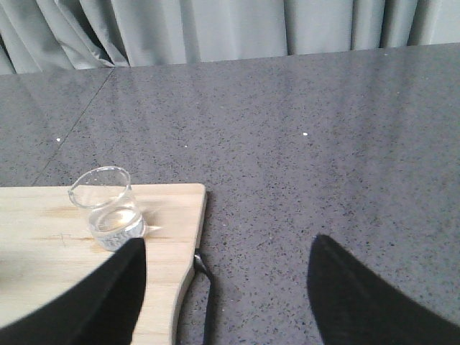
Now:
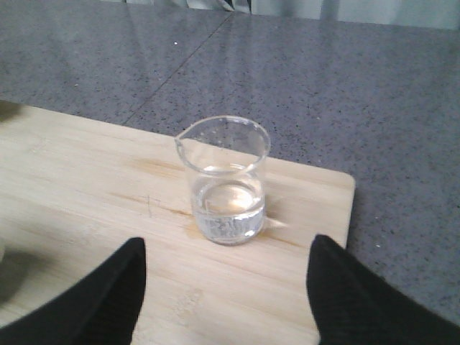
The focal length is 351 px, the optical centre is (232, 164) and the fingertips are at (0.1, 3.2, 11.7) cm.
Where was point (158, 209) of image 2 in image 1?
[70, 240]
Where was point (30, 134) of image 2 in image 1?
out of view
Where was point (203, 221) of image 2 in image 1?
[101, 240]
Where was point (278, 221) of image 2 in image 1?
[155, 226]
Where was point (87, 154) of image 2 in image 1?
[7, 215]
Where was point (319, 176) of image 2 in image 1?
[181, 189]
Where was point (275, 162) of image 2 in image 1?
[151, 186]
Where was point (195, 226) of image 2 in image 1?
[98, 244]
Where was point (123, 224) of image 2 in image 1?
[45, 257]
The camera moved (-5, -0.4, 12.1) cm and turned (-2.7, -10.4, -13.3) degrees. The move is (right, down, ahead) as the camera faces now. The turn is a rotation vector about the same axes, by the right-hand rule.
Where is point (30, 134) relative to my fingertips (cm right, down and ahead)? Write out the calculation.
In image 1: out of view, so can't triangulate
Depth by eye: about 30.0 cm
Right of the camera: about -17.1 cm
Down from the camera: about -2.5 cm
From the fingertips = (right, down, depth) - fingertips = (-17.1, -2.5, 30.0) - (0.1, 3.2, 11.7) = (-17.2, -5.7, 18.3) cm
Would closing now pinch that exact spot? no
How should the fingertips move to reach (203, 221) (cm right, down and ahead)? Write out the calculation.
In image 1: (101, 240)
Lens distortion: small
With the camera's turn undone = (101, 240) rotated by (2.7, 10.4, 13.3) degrees = (159, 196)
Parallax in x = 159 - 203 = -44 px
Pixels from centre = 159 - 232 = -73 px
Depth = (focal length * move right - pixels from centre * move ahead) / parallax = (351 * (-5) - (-73) * 12.1) / (-44) = (-1755 - (-883.3)) / (-44) = -871.7 / (-44) = 19.8 cm
Right of the camera = (x - centre x) * depth / focal length = (203 - 232) * 19.8 / 351 = -1.6 cm
Down from the camera = (y - centre y) * depth / focal length = (221 - 164) * 19.8 / 351 = 3.2 cm
From the fingertips = (right, down, depth) - fingertips = (-1.6, 3.2, 19.8) - (0.1, 3.2, 11.7) = (-1.7, 0.0, 8.1) cm
Would closing now pinch that exact spot? no
